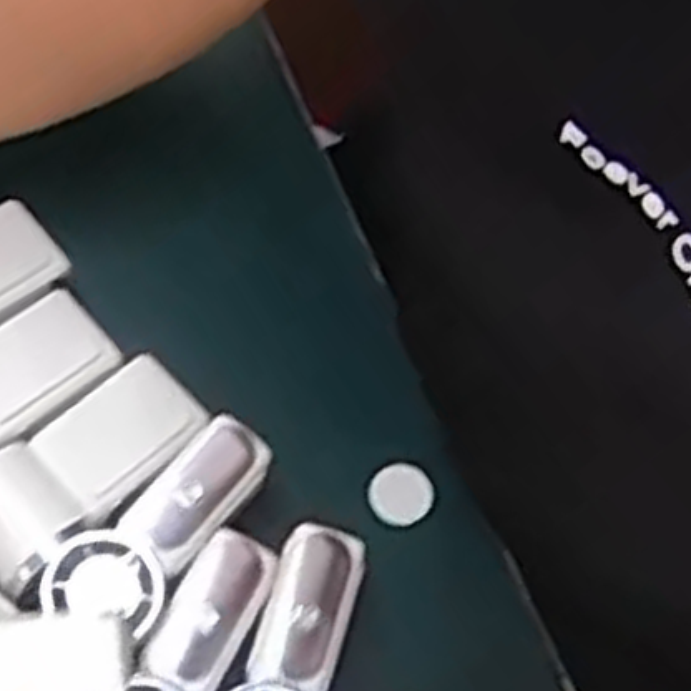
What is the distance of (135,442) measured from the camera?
425 mm

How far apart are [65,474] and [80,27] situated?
6.03 inches

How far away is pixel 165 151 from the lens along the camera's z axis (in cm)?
52.0

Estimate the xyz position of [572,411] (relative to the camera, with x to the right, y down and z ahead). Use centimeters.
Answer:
(7.1, 2.2, 40.6)

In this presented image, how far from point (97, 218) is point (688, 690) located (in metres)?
0.29

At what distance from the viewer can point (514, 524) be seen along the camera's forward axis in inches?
17.30

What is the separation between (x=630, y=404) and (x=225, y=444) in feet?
0.43

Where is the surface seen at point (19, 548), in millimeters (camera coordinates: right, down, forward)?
(-110, 68, 402)

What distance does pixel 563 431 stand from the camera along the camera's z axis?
1.348 feet

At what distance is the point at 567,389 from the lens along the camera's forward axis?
40.4 centimetres

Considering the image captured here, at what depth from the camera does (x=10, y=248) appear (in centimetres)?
44.5

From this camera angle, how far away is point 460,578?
1.485ft

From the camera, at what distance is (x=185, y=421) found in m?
0.43

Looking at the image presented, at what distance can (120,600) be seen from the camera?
0.39m

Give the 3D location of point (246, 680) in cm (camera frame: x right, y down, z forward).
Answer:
(-3.2, 10.9, 39.3)

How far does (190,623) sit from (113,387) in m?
0.09
